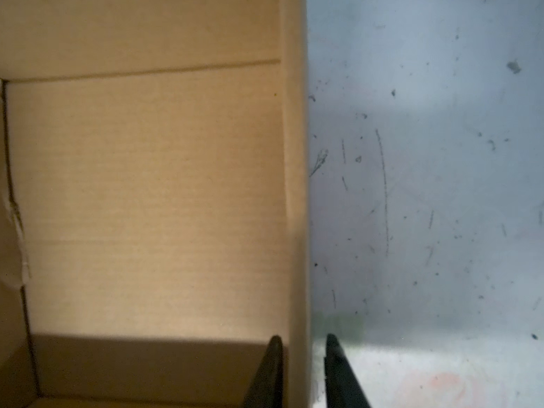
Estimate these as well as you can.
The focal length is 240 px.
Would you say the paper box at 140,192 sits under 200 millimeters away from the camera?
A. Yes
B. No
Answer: A
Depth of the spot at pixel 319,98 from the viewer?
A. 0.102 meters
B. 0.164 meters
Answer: A
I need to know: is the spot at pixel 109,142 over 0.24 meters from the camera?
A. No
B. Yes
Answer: A
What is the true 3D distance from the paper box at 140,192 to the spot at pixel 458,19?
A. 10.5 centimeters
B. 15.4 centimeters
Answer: B
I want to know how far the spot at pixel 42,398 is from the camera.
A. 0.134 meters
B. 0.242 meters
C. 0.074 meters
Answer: A
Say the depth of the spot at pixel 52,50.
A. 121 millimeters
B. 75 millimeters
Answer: A
